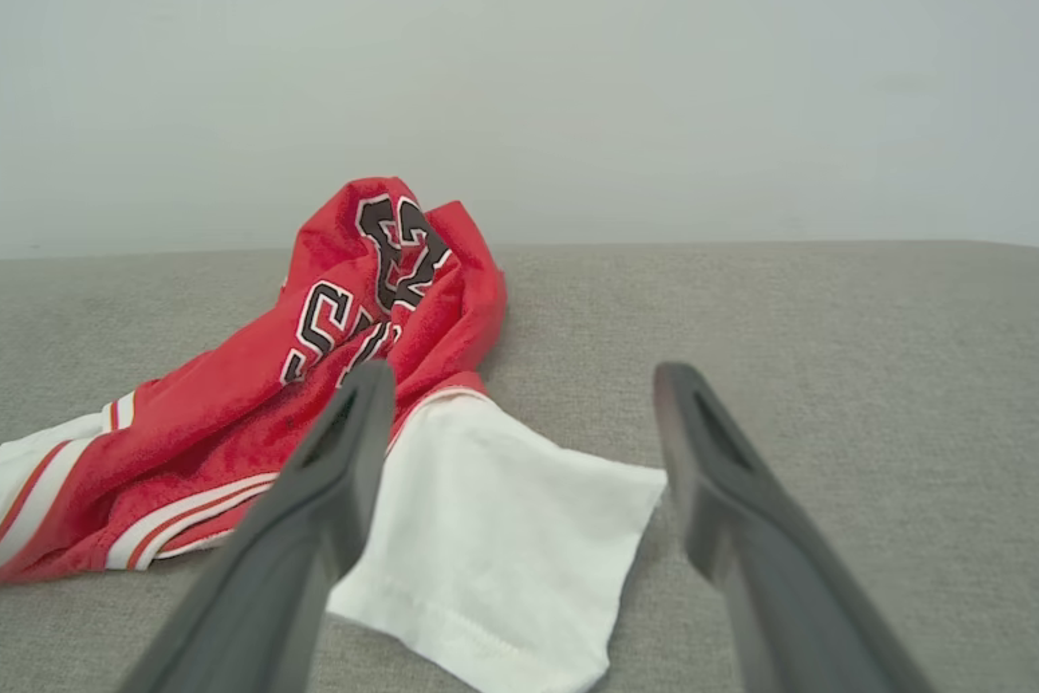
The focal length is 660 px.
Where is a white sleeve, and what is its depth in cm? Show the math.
Pixel: (512, 515)
Opposite edges: (451, 672), (547, 442)
Span in the image = sqrt((547 - 451)^2 + (672 - 442)^2) = 249 px
True span ≈ 8.4 cm
Depth = focal length * true span / span in the image = 660 * 8.4 / 249 = 22.3 cm
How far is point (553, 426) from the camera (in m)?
0.31
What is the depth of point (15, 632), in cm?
25.0
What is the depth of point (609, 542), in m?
0.23
